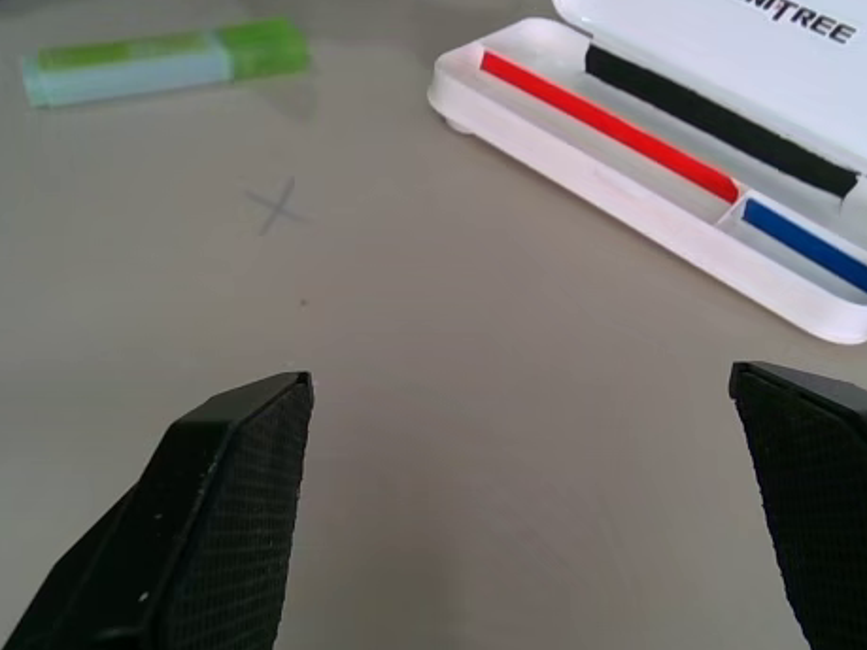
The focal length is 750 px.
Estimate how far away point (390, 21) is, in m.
0.36
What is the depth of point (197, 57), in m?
0.30
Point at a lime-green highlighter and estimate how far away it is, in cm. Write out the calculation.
Pixel: (67, 76)
Endpoints: (25, 81), (306, 43)
Span in pixels = √((306 − 25)² + (81 − 43)²) = 284 px
True span ≈ 11.1 cm
Distance = focal length × true span ÷ span in pixels = 750 × 11.1 ÷ 284 = 29.3 cm
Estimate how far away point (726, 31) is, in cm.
32.0
